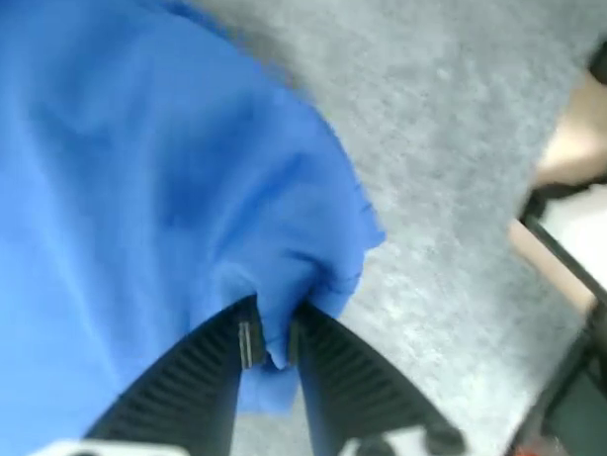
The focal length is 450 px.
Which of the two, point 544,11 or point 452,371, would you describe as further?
point 452,371

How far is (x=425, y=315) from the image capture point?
18.0 cm

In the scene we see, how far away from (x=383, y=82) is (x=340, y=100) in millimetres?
12

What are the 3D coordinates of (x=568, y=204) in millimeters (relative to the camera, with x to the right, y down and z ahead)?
(82, -7, 143)

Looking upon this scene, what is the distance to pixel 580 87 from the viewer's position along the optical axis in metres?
0.121

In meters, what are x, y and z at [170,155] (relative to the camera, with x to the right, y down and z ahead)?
(-0.036, -0.019, 0.120)

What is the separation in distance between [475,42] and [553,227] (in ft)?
0.232

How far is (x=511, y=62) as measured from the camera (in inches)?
4.57

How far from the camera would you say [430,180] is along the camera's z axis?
0.139m

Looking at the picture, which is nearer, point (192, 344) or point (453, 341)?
point (192, 344)

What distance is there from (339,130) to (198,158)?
0.129 ft

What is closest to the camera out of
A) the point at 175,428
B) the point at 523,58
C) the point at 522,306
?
the point at 175,428

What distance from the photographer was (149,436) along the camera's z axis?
8.1 centimetres

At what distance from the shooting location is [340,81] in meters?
0.117

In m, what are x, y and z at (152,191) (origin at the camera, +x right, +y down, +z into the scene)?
(-0.042, -0.010, 0.124)

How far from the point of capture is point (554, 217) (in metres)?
0.147

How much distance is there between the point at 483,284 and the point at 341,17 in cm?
11.1

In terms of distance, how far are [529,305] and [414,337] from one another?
4.6 cm

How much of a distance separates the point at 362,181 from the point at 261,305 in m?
0.046

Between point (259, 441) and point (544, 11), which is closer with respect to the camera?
point (544, 11)

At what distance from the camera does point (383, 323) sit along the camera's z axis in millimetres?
183

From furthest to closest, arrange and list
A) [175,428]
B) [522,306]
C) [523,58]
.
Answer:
[522,306] → [523,58] → [175,428]

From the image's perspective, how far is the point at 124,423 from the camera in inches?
3.27
